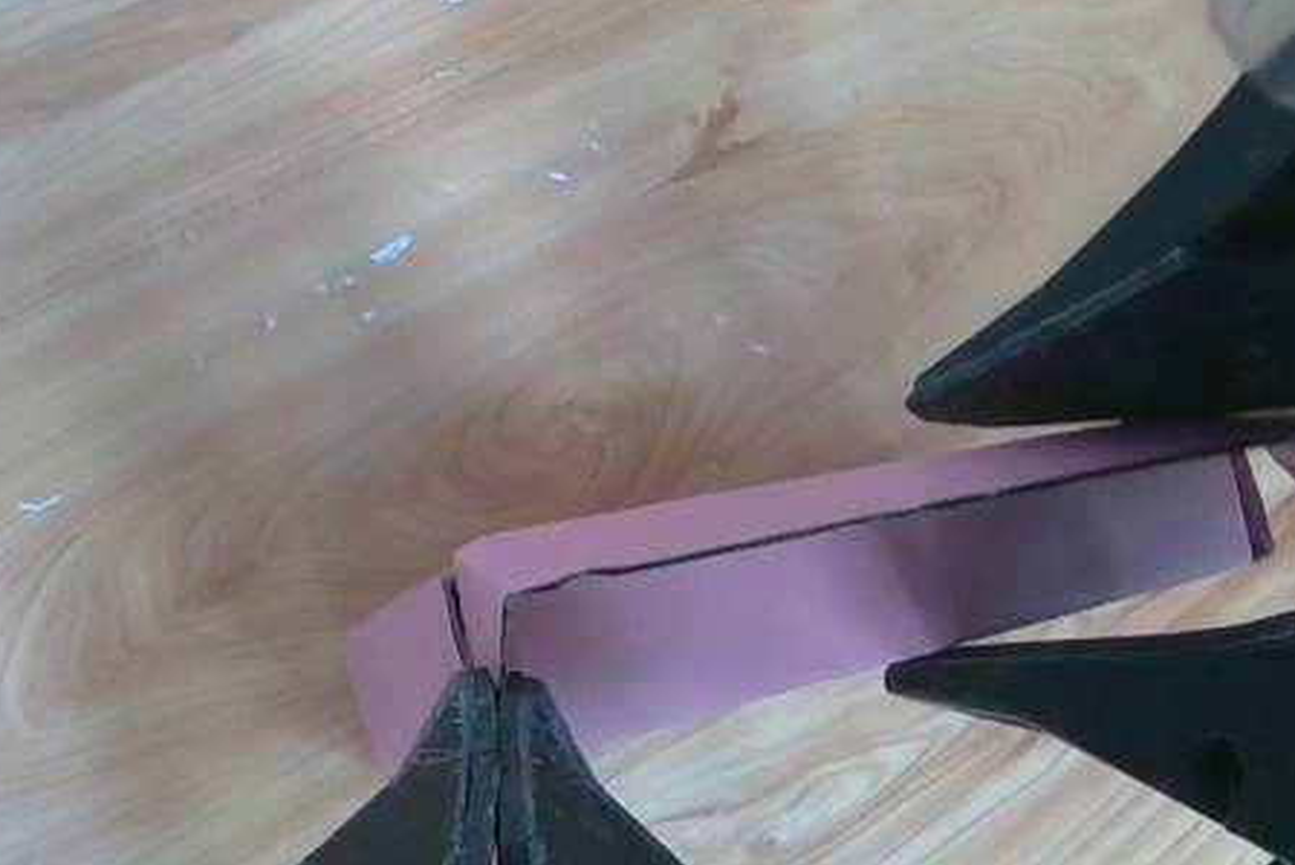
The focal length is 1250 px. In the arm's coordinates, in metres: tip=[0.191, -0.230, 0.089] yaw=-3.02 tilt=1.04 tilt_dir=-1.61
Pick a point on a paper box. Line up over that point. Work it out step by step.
Paper box: at (877, 577)
Where the gripper would land: (386, 707)
Error right in the image ≈ 0.050 m
Error up in the image ≈ 0.017 m
Image right, in the arm's axes = (cos(yaw), sin(yaw)) = (cos(-3.02), sin(-3.02)) = (-0.993, -0.121)
Image up, in the arm's axes = (-sin(yaw), cos(yaw)) = (0.121, -0.993)
Move = error right * image right + error up * image up = 0.050 * (-0.993, -0.121) + 0.017 * (0.121, -0.993) = (-0.048, -0.023) m
Goal = tip + move = (0.191, -0.230) + (-0.048, -0.023) = (0.143, -0.253) m
Distance to move = sqrt((-0.048)^2 + (-0.023)^2) = 0.053 m
Lined up before moving (within 0.02 m)? 0.053 >= 0.02, so no
